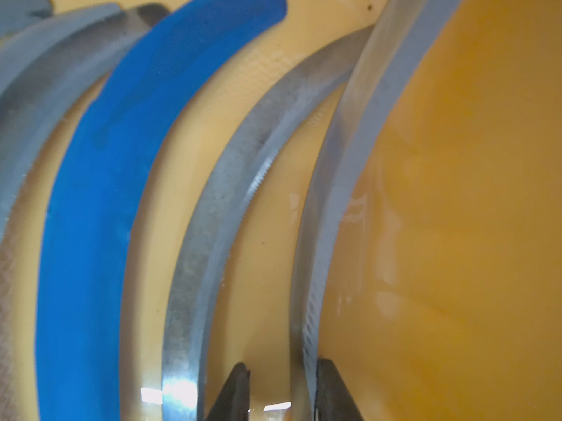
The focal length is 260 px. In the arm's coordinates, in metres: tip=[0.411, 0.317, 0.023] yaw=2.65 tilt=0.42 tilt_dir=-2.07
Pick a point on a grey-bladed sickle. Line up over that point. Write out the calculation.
Grey-bladed sickle: at (13, 8)
Going straight down, the gripper lands at: (268, 373)
Offset right in the picture ≈ -0.074 m
Offset up in the picture ≈ 0.107 m
Picture right, in the arm's axes = (cos(yaw), sin(yaw)) = (cos(2.65), sin(2.65)) = (-0.882, 0.472)
Picture up, in the arm's axes = (-sin(yaw), cos(yaw)) = (-0.472, -0.882)
Move = offset right × picture right + offset up × picture up = -0.074 × (-0.882, 0.472) + 0.107 × (-0.472, -0.882) = (0.015, -0.129) m
Goal = tip + move = (0.411, 0.317) + (0.015, -0.129) = (0.426, 0.188) m
Length of the move = √(0.015² + (-0.129)²) = 0.130 m
Already lined up (within 0.02 m)? 0.130 ≥ 0.02, so no
